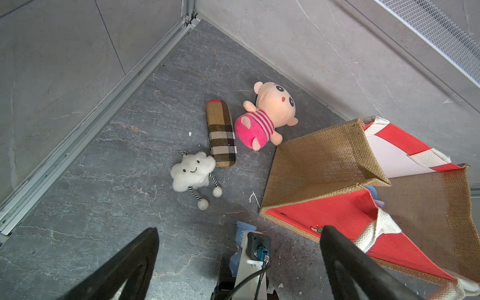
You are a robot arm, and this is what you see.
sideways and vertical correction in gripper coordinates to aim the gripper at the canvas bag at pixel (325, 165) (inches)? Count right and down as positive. [+6.4, +3.4]
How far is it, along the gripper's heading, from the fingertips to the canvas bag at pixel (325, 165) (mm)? 200
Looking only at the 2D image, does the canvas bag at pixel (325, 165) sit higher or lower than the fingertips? higher
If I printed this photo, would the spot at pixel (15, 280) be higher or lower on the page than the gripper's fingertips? lower
